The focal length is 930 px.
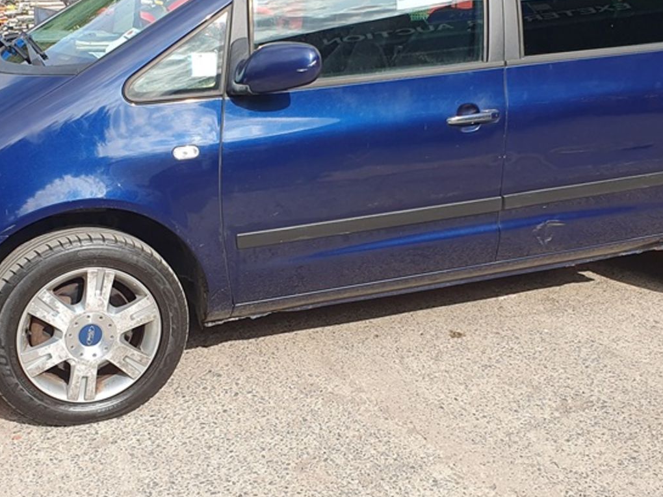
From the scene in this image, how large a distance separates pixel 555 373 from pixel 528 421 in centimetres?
42

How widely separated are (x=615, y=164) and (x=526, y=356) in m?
0.93

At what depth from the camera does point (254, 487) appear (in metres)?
3.11

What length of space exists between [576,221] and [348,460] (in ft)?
5.23

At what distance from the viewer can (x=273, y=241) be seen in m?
3.57

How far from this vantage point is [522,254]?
411 cm

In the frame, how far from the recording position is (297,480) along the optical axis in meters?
3.15

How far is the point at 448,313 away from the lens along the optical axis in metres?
4.41

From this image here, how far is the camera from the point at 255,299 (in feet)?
12.1

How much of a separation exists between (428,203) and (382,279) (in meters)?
0.37

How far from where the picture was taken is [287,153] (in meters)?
3.46

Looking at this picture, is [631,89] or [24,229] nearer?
[24,229]

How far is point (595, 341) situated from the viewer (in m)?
4.17

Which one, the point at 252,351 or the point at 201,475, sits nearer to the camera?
the point at 201,475

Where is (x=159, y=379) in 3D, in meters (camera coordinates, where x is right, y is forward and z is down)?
(-0.65, 3.54, 0.49)

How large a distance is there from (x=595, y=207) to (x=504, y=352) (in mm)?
767

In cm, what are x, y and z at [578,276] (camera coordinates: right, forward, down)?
(129, 491, 14)

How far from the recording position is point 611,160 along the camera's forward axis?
407cm

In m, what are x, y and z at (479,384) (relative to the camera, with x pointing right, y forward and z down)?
(0.60, 3.79, 0.54)

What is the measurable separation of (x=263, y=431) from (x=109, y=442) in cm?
55
